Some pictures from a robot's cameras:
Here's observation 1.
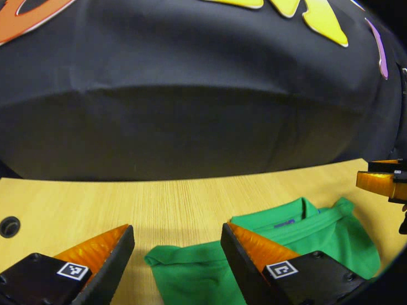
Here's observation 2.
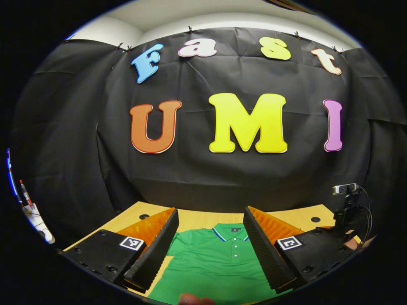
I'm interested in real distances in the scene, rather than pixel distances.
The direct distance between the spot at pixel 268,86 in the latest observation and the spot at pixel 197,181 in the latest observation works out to 593 mm.
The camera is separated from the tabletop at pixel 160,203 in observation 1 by 237 mm.
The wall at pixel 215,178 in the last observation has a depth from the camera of 566 mm.
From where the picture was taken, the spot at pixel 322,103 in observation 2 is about 433 mm away.
